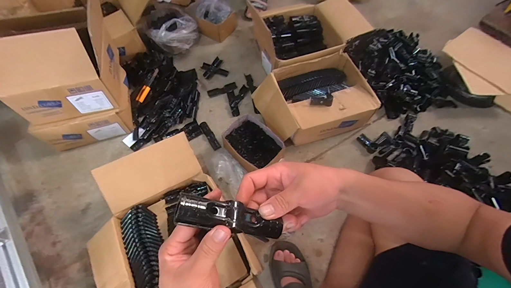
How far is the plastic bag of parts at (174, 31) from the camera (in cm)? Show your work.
Edge pixels: (150, 11), (192, 45)
Real span ≈ 25.5 cm
Apparent span = √((192 − 150)² + (45 − 11)²) = 54 px
Focal length ≈ 230 px
Depth = focal length × real span / apparent span = 230 × 25.5 / 54 = 108.6 cm
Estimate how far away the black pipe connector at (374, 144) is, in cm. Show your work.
Edge pixels: (357, 141), (392, 138)
Real span ≈ 12.7 cm
Apparent span = √((392 − 357)² + (141 − 138)²) = 35 px
Depth = focal length × real span / apparent span = 230 × 12.7 / 35 = 83.5 cm
